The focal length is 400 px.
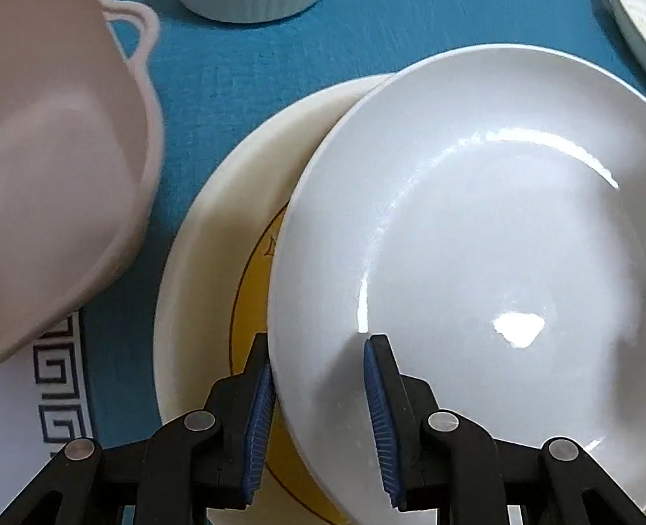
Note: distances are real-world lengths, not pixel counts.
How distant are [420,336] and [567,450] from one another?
0.264 ft

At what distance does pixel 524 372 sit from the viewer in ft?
0.471

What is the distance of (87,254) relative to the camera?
18.4 cm

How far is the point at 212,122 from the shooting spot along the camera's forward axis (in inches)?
8.03

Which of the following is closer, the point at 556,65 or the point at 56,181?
the point at 556,65

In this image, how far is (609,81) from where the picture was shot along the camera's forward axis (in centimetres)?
12.8

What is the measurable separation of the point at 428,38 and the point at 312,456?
252mm

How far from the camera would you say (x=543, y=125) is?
149 millimetres

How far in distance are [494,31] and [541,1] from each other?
0.082 m

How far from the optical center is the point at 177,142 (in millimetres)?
199

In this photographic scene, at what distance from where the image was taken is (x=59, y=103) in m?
0.197

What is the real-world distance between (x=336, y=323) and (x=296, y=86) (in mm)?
146

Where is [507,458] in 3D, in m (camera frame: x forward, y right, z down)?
(0.070, 0.038, 0.040)

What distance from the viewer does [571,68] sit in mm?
131

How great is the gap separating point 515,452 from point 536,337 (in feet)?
0.297

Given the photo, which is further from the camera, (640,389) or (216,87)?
(216,87)

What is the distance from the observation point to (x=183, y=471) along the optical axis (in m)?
0.061

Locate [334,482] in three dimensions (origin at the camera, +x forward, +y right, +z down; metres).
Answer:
(0.103, 0.003, 0.062)

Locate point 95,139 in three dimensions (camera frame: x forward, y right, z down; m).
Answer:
(0.196, -0.129, -0.070)

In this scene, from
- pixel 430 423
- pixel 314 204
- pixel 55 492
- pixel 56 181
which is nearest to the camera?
pixel 55 492

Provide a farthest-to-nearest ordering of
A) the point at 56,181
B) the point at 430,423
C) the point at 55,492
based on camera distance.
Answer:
the point at 56,181 → the point at 430,423 → the point at 55,492

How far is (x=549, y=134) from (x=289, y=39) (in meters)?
0.160
